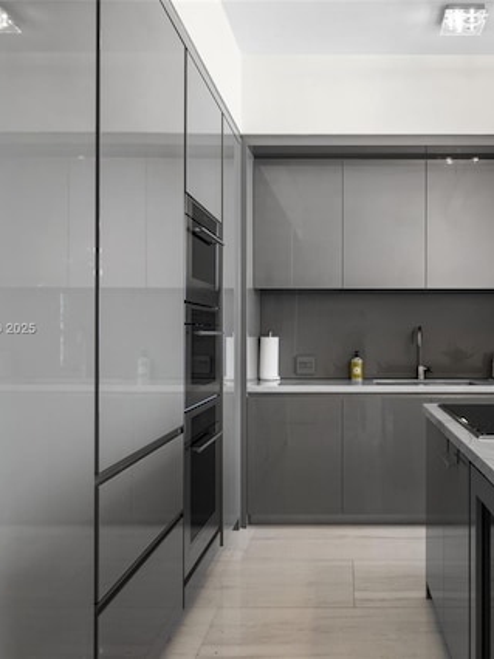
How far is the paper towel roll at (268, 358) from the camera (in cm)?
403.9
